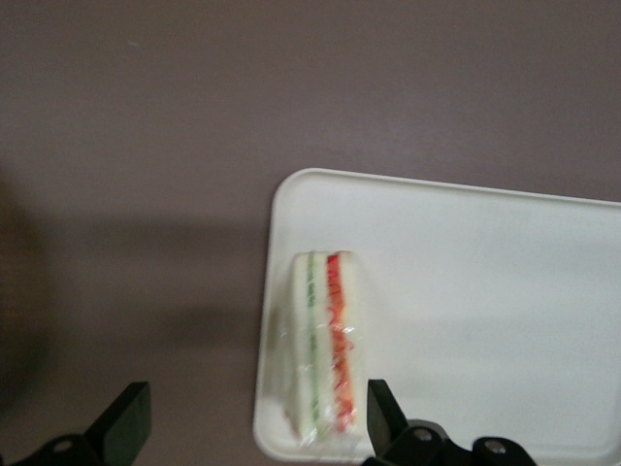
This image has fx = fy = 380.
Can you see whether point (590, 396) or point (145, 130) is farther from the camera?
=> point (590, 396)
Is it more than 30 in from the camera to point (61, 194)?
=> no
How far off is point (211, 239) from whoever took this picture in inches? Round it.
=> ~13 in
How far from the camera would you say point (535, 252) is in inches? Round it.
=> ~14 in
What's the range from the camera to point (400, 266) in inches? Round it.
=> ~13 in
